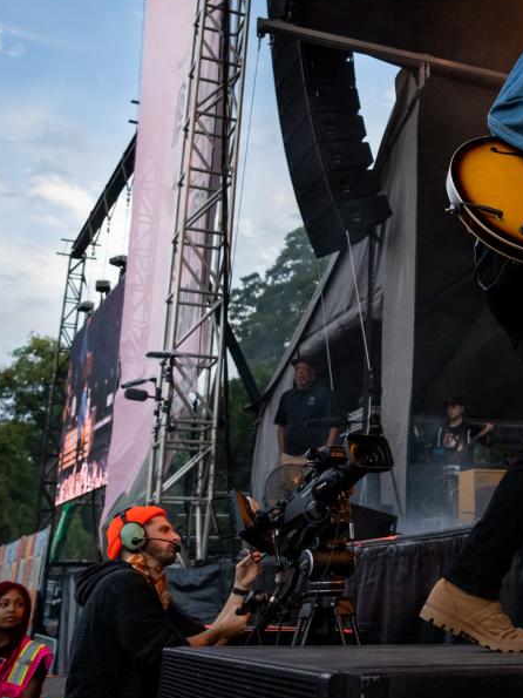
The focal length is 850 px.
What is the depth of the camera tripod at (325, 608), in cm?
298.4
